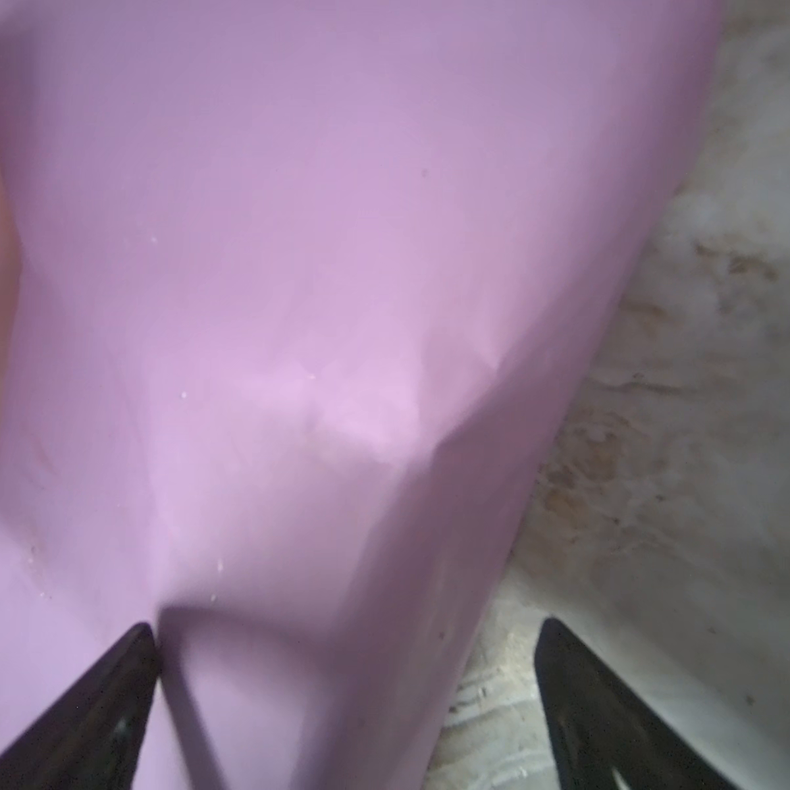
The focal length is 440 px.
<question>Is the lilac paper-covered bulge at column 338, row 204 within a radius of 60 millimetres around the gripper fingertips?</question>
<answer>no</answer>
